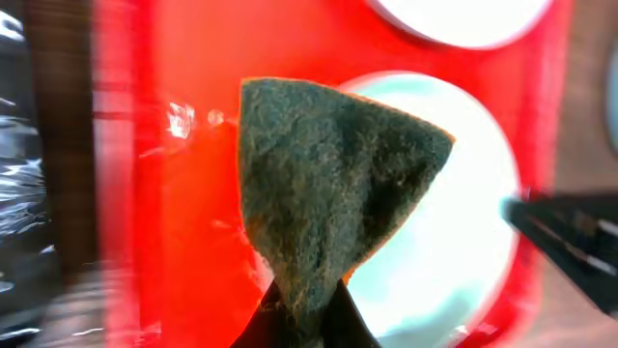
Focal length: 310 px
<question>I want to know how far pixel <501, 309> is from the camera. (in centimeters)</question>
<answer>Approximately 25.5 centimeters</answer>
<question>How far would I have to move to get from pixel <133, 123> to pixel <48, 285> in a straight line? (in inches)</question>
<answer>Approximately 3.4 inches</answer>
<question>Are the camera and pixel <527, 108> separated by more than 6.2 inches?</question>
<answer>Yes</answer>
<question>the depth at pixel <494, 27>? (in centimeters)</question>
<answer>Approximately 22.0 centimeters</answer>
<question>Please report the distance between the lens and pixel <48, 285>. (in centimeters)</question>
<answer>Approximately 14.8 centimeters</answer>
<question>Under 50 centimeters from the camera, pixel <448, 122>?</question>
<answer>Yes</answer>
